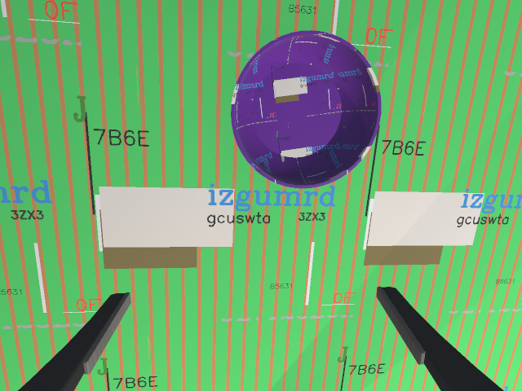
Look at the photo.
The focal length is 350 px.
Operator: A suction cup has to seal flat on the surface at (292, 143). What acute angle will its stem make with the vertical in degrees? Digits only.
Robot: 0
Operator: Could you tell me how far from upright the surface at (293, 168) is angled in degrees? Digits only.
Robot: 35
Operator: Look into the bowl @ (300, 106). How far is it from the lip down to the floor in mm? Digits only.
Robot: 31
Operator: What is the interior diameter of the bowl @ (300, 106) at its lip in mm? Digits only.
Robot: 97
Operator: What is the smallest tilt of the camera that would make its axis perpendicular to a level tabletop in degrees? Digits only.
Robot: 18
